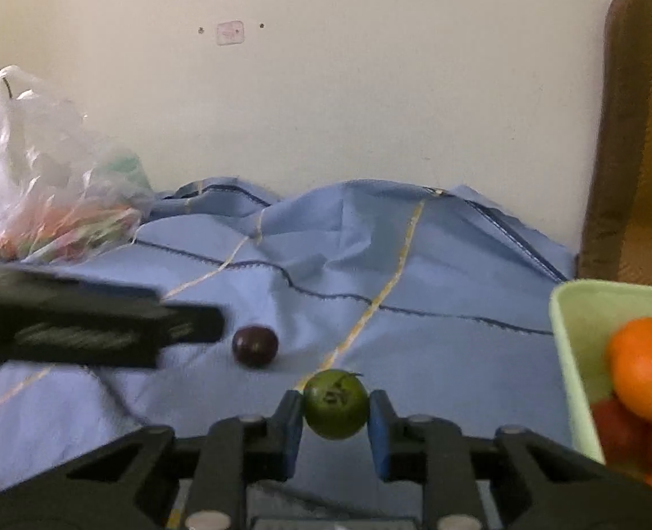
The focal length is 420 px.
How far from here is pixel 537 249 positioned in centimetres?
32.9

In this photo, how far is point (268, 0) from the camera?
35.9cm

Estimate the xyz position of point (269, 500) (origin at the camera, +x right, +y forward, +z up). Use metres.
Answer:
(-0.023, 0.151, -0.094)

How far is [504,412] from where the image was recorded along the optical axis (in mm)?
188

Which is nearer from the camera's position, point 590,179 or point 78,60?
point 590,179

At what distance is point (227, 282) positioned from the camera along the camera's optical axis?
336 mm

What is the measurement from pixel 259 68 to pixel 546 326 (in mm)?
351

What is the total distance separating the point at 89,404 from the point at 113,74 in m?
0.456

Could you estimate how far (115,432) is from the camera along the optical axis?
0.181 m

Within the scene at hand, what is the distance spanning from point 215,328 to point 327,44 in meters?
0.304

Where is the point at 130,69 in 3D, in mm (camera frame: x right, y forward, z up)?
(-247, 460, 252)

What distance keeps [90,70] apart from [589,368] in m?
0.648

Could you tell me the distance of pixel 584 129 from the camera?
29.2 cm

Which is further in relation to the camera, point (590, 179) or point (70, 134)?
point (70, 134)

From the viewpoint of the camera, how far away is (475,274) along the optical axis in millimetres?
331

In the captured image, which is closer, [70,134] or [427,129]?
[427,129]

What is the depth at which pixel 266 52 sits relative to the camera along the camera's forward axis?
38.4 cm
